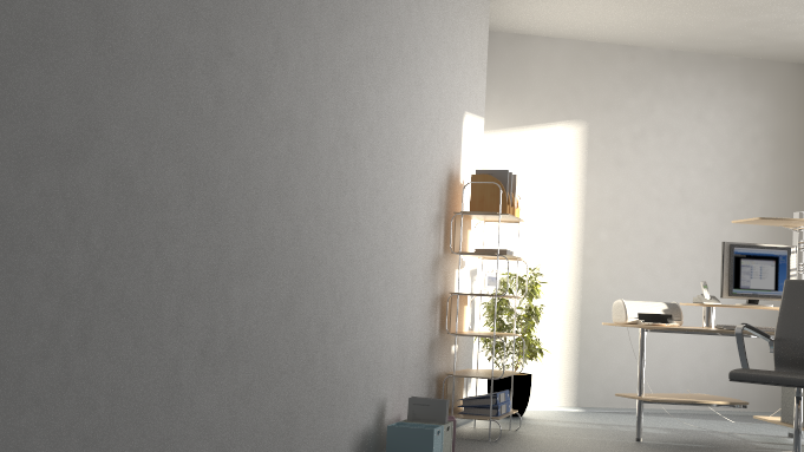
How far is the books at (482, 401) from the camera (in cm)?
661.0
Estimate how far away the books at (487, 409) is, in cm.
660.3
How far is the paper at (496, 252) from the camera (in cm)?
678.0
